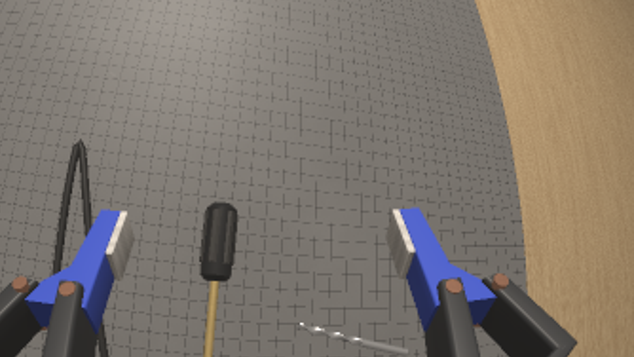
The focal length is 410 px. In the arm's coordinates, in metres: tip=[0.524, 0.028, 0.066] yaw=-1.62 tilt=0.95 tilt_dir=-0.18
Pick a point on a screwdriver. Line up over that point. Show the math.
Screwdriver: at (217, 263)
Spot straight below the gripper: (228, 260)
Gap right in the image ≈ -0.006 m
Gap up in the image ≈ -0.002 m
Image right, in the arm's axes = (cos(yaw), sin(yaw)) = (cos(-1.62), sin(-1.62)) = (-0.049, -0.999)
Image up, in the arm's axes = (-sin(yaw), cos(yaw)) = (0.999, -0.049)
Move = gap right * image right + gap up * image up = -0.006 * (-0.049, -0.999) + (-0.002) * (0.999, -0.049) = (-0.002, 0.006) m
Target = tip + move = (0.524, 0.028) + (-0.002, 0.006) = (0.522, 0.034) m
Distance to move = sqrt((-0.002)^2 + 0.006^2) = 0.006 m
Lined up to begin with (within 0.02 m)? 0.006 < 0.02, so yes
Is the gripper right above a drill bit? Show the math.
Drill bit: at (355, 340)
Spot straight below the gripper: (228, 260)
Gap right in the image ≈ 0.079 m
Gap up in the image ≈ -0.049 m
Image right, in the arm's axes = (cos(yaw), sin(yaw)) = (cos(-1.62), sin(-1.62)) = (-0.049, -0.999)
Image up, in the arm's axes = (-sin(yaw), cos(yaw)) = (0.999, -0.049)
Move = gap right * image right + gap up * image up = 0.079 * (-0.049, -0.999) + (-0.049) * (0.999, -0.049) = (-0.053, -0.077) m
Target = tip + move = (0.524, 0.028) + (-0.053, -0.077) = (0.471, -0.049) m
Distance to move = sqrt((-0.053)^2 + (-0.077)^2) = 0.093 m
Lined up (within 0.02 m)? 0.093 >= 0.02, so no
